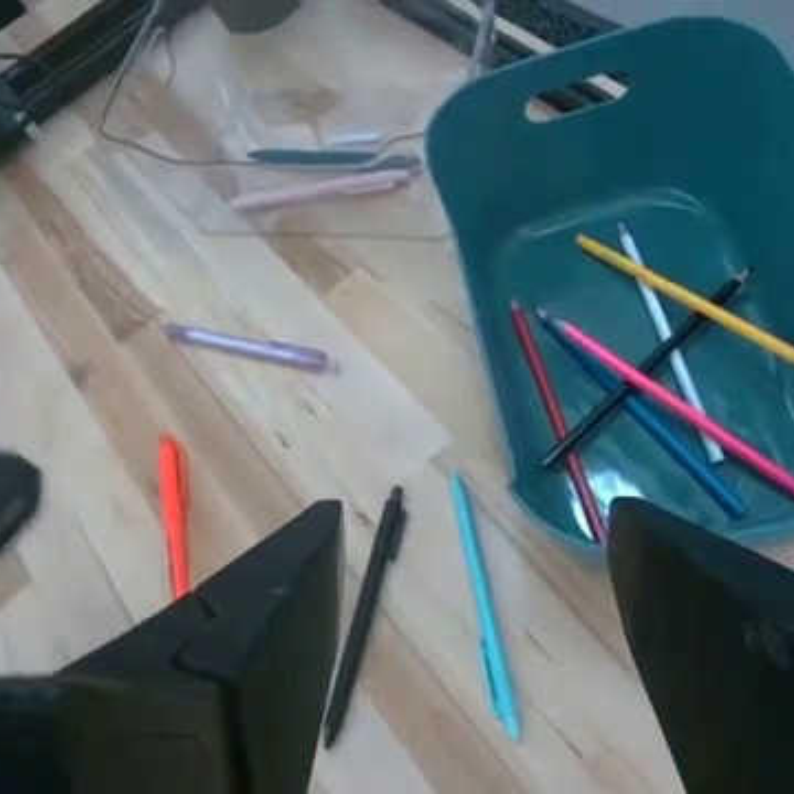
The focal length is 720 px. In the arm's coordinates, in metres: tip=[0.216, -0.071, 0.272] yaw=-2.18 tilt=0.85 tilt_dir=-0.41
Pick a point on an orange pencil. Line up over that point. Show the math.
Orange pencil: at (173, 473)
Spot straight below the gripper: (553, 689)
Error right in the picture ≈ -0.230 m
Error up in the picture ≈ 0.134 m
Picture right, in the arm's axes = (cos(yaw), sin(yaw)) = (cos(-2.18), sin(-2.18)) = (-0.572, -0.820)
Picture up, in the arm's axes = (-sin(yaw), cos(yaw)) = (0.820, -0.572)
Move = error right · picture right + error up · picture up = -0.230 · (-0.572, -0.820) + 0.134 · (0.820, -0.572) = (0.241, 0.112) m
Target = tip + move = (0.216, -0.071) + (0.241, 0.112) = (0.457, 0.041) m
Length of the move = √(0.241² + 0.112²) = 0.266 m
Lined up before the move (within 0.02 m)? 0.266 ≥ 0.02, so no
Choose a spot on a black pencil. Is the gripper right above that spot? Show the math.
Black pencil: at (393, 514)
Spot straight below the gripper: (553, 689)
Error right in the picture ≈ -0.083 m
Error up in the picture ≈ 0.096 m
Picture right, in the arm's axes = (cos(yaw), sin(yaw)) = (cos(-2.18), sin(-2.18)) = (-0.572, -0.820)
Picture up, in the arm's axes = (-sin(yaw), cos(yaw)) = (0.820, -0.572)
Move = error right · picture right + error up · picture up = -0.083 · (-0.572, -0.820) + 0.096 · (0.820, -0.572) = (0.126, 0.013) m
Target = tip + move = (0.216, -0.071) + (0.126, 0.013) = (0.342, -0.058) m
Length of the move = √(0.126² + 0.013²) = 0.127 m
Lined up (within 0.02 m)? 0.127 ≥ 0.02, so no
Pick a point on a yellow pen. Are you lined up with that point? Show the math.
Yellow pen: at (609, 254)
Spot straight below the gripper: (553, 689)
Error right in the picture ≈ 0.058 m
Error up in the picture ≈ 0.254 m
Picture right, in the arm's axes = (cos(yaw), sin(yaw)) = (cos(-2.18), sin(-2.18)) = (-0.572, -0.820)
Picture up, in the arm's axes = (-sin(yaw), cos(yaw)) = (0.820, -0.572)
Move = error right · picture right + error up · picture up = 0.058 · (-0.572, -0.820) + 0.254 · (0.820, -0.572) = (0.175, -0.193) m
Target = tip + move = (0.216, -0.071) + (0.175, -0.193) = (0.391, -0.264) m
Length of the move = √(0.175² + (-0.193)²) = 0.261 m
Lined up (within 0.02 m)? 0.261 ≥ 0.02, so no
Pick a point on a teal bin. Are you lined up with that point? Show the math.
Teal bin: at (706, 162)
Spot straight below the gripper: (553, 689)
Error right in the picture ≈ 0.119 m
Error up in the picture ≈ 0.290 m
Picture right, in the arm's axes = (cos(yaw), sin(yaw)) = (cos(-2.18), sin(-2.18)) = (-0.572, -0.820)
Picture up, in the arm's axes = (-sin(yaw), cos(yaw)) = (0.820, -0.572)
Move = error right · picture right + error up · picture up = 0.119 · (-0.572, -0.820) + 0.290 · (0.820, -0.572) = (0.170, -0.263) m
Target = tip + move = (0.216, -0.071) + (0.170, -0.263) = (0.386, -0.334) m
Length of the move = √(0.170² + (-0.263)²) = 0.313 m
Lined up (within 0.02 m)? 0.313 ≥ 0.02, so no
